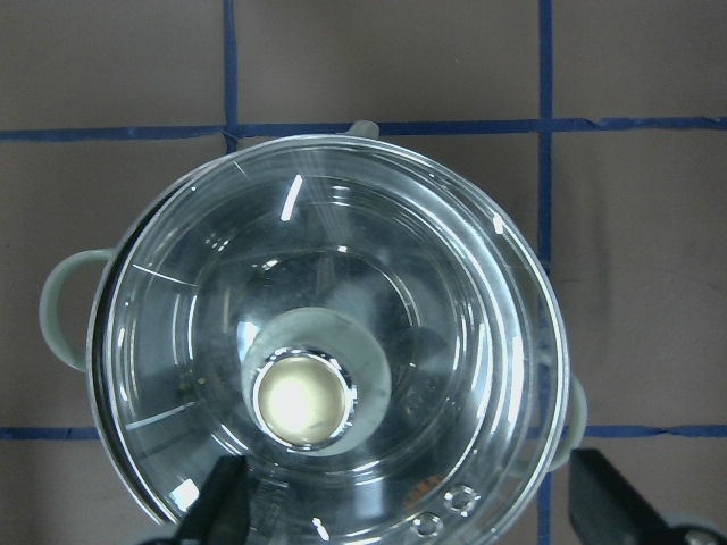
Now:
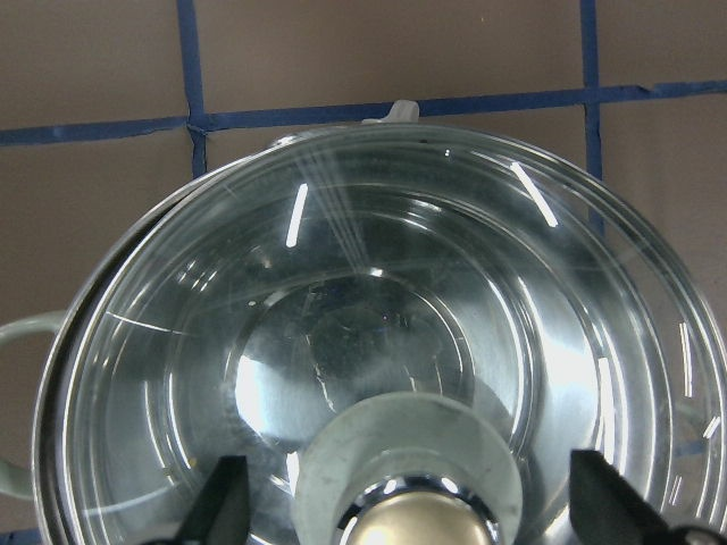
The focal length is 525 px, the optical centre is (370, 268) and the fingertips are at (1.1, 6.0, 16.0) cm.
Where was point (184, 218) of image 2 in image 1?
[197, 188]
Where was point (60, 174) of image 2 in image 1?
[130, 162]
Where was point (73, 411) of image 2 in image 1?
[116, 309]
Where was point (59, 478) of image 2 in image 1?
[104, 356]
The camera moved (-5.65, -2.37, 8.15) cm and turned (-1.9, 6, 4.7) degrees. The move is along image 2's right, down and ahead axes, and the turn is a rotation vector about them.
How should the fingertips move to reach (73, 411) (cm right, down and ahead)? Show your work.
Same point in image 1: (116, 309)
Lens distortion: small
Without the rotation = (116, 309) rotated by (1.9, -6, -4.7) degrees = (49, 318)
Disparity in y = 318 - 411 = -93 px
Pixels from centre = 318 - 268 = 50 px
Depth = (focal length * move down - pixels from centre * move ahead) / disparity = (525 * (-2.37) - 50 * 8.15) / (-93) = (-1244.25 - 407.5) / (-93) = -1651.75 / (-93) = 17.8 cm
Right of the camera = (x - centre x) * depth / focal length = (73 - 370) * 17.8 / 525 = -10.1 cm
Down from the camera = (y - centre y) * depth / focal length = (411 - 268) * 17.8 / 525 = 4.8 cm
From the fingertips = (right, down, depth) - fingertips = (-10.1, 4.8, 17.8) - (1.1, 6.0, 16.0) = (-11.2, -1.2, 1.8) cm
If I closed now, would that point be between the fingertips? no
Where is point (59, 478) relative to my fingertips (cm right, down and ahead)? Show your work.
Same point in image 1: (104, 356)
Lens distortion: small
Without the rotation = (104, 356) rotated by (1.9, -6, -4.7) degrees = (41, 368)
Disparity in y = 368 - 478 = -110 px
Pixels from centre = 368 - 268 = 100 px
Depth = (focal length * move down - pixels from centre * move ahead) / disparity = (525 * (-2.37) - 100 * 8.15) / (-110) = (-1244.25 - 815) / (-110) = -2059.25 / (-110) = 18.7 cm
Right of the camera = (x - centre x) * depth / focal length = (59 - 370) * 18.7 / 525 = -11.1 cm
Down from the camera = (y - centre y) * depth / focal length = (478 - 268) * 18.7 / 525 = 7.5 cm
From the fingertips = (right, down, depth) - fingertips = (-11.1, 7.5, 18.7) - (1.1, 6.0, 16.0) = (-12.2, 1.5, 2.7) cm
If I closed now, would that point be between the fingertips? no
